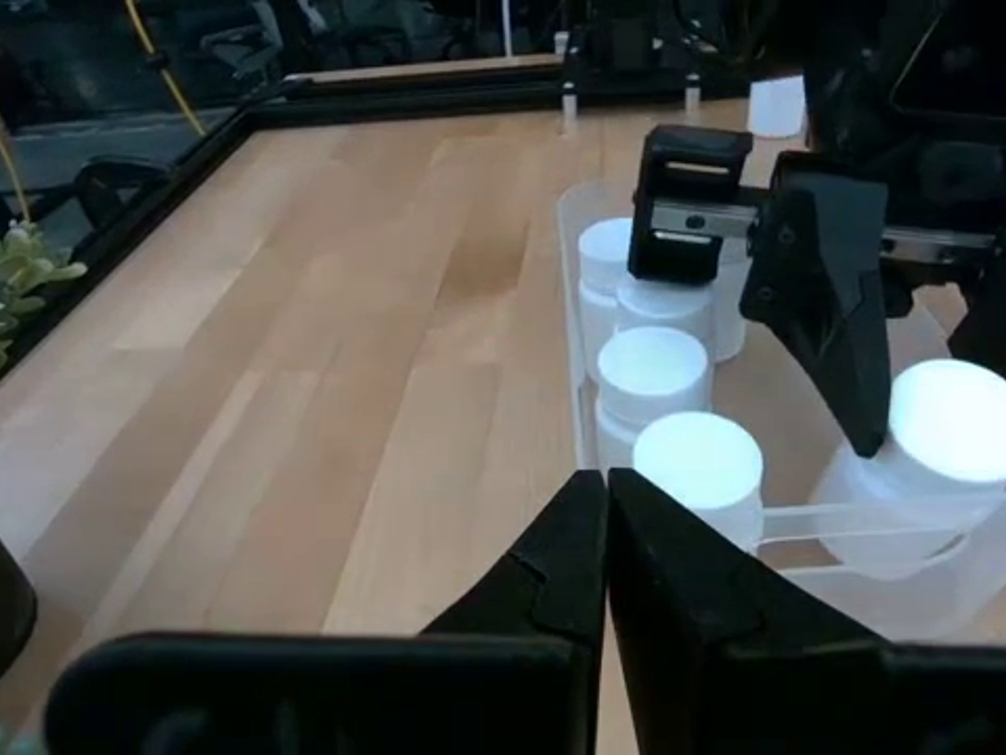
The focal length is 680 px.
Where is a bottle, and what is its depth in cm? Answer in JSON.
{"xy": [696, 451], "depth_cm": 19.5}
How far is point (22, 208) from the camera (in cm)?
268.4
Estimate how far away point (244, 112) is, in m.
0.652
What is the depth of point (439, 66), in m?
0.721
